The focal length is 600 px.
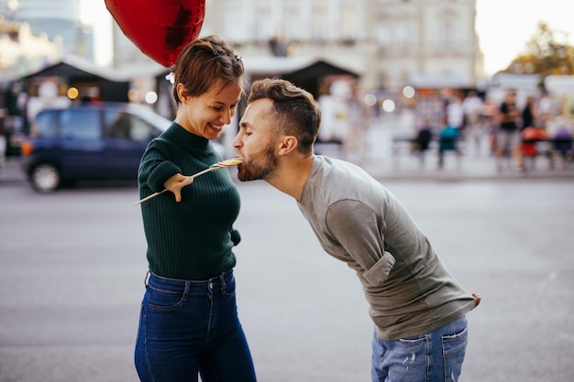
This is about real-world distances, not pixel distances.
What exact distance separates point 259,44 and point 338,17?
10380 millimetres

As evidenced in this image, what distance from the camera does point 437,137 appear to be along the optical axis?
1767 centimetres

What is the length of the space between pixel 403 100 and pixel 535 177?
32796mm

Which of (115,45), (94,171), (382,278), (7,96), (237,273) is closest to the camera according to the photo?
(382,278)

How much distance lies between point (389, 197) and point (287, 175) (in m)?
0.35

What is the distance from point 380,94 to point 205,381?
53961 mm

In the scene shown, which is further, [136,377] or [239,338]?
[136,377]

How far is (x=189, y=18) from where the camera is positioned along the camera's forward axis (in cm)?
226

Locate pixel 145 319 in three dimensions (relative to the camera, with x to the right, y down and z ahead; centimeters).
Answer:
(-48, 44, 204)

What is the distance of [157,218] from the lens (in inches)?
79.9

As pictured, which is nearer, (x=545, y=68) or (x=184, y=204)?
(x=184, y=204)

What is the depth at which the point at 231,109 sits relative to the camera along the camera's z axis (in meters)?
2.15

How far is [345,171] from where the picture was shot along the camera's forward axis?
194 cm

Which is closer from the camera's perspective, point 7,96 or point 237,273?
point 237,273

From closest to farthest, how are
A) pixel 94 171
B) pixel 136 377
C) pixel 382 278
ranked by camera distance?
pixel 382 278, pixel 136 377, pixel 94 171

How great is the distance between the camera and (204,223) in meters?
2.07

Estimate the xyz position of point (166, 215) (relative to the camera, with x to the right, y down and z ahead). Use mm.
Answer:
(-403, 83, 2016)

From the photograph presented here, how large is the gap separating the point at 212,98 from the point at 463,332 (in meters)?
1.18

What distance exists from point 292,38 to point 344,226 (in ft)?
226

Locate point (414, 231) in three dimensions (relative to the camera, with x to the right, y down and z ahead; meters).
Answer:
(0.43, 0.14, 2.05)

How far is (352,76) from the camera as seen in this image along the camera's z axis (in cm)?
1786

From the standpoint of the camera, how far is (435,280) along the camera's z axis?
2.04m

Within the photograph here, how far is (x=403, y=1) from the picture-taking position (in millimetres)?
74438
